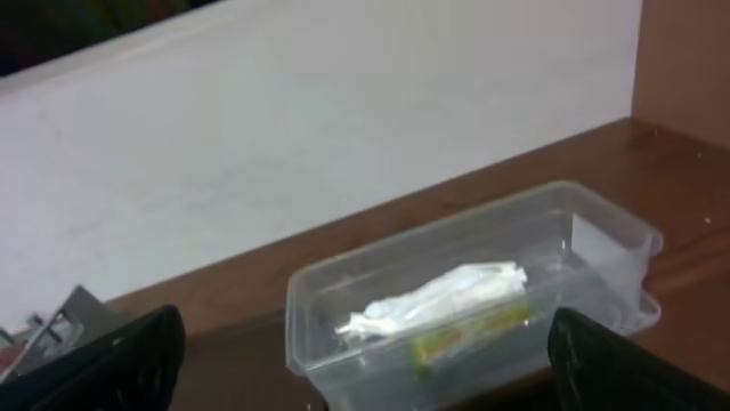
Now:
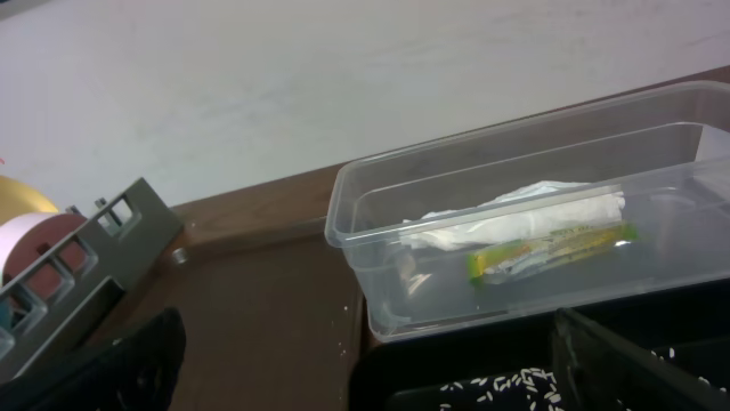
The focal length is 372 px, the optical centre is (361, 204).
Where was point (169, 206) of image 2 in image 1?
[107, 301]
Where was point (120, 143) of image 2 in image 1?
[47, 245]
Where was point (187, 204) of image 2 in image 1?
[127, 296]
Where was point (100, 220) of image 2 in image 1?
[39, 344]
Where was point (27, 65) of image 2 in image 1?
out of view
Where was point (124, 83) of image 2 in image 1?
[49, 187]
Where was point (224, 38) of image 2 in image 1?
[156, 138]
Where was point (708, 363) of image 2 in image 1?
out of view
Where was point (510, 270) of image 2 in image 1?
[446, 355]
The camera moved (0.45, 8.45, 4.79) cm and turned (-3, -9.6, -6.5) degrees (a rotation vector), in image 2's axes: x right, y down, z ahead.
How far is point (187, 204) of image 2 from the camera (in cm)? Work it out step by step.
In image 1: (127, 296)
Lens distortion: small
Without the rotation = (127, 296) rotated by (3, 9.6, 6.5) degrees = (201, 248)
Shift in y = 248 - 204 = 44 px
Pixels from centre = 248 - 204 = 44 px
Depth = (focal length * move down - pixels from centre * move ahead) / shift = (372 * 8.45 - 44 * 4.79) / 44 = (3143.4 - 210.76) / 44 = 2932.64 / 44 = 66.7 cm
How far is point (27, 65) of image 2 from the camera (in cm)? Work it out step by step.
In image 1: out of view, so can't triangulate
Depth by eye ≈ 56.4 cm
